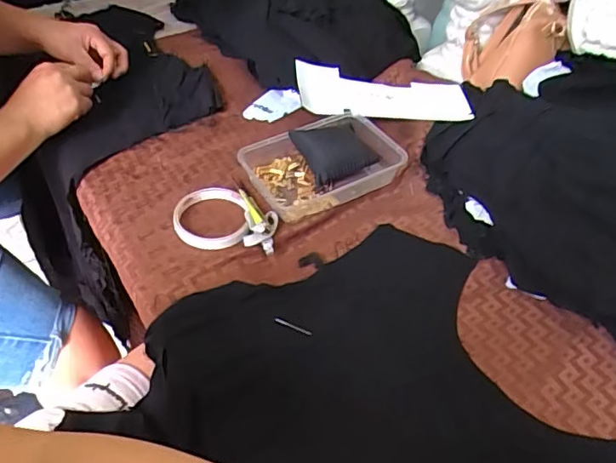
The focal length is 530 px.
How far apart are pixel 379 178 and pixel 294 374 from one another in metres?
0.257

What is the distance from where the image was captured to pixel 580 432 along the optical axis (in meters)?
0.446

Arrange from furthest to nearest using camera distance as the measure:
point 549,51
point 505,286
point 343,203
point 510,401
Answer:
point 549,51 → point 343,203 → point 505,286 → point 510,401

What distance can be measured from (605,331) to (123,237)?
496 millimetres

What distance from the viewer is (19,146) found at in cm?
58.5

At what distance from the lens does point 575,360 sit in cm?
49.2

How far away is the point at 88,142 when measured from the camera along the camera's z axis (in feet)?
2.162

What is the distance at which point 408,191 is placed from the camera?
635 mm

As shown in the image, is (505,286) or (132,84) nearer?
(505,286)

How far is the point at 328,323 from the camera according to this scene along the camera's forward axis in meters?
0.499

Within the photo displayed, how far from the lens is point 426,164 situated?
64.5 cm

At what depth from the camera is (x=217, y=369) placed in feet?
1.471

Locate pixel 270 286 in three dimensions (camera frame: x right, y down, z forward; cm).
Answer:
(-3.7, 5.4, 51.9)

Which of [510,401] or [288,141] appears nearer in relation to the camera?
[510,401]

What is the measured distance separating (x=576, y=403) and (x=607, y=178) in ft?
0.673

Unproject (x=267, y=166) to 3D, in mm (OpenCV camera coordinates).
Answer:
(-49, -79, 634)

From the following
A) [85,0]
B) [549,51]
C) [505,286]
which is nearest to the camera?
[505,286]

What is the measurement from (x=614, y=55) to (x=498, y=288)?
1.138 ft

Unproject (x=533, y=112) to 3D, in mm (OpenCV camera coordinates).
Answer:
(245, -129, 570)

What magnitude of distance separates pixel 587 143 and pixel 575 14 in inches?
9.89

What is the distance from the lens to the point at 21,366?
0.682 metres

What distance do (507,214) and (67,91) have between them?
530mm

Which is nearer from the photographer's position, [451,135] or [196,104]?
[451,135]
